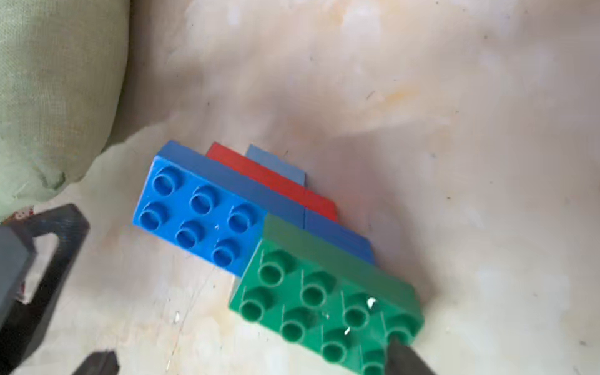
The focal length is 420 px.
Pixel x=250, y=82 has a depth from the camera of 0.26 meters.
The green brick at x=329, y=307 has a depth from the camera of 0.16 meters.
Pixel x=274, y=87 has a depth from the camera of 0.25 meters.
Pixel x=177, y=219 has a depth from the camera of 0.17 meters.
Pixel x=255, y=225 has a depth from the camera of 0.17 meters.
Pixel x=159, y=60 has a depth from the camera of 0.36 meters.
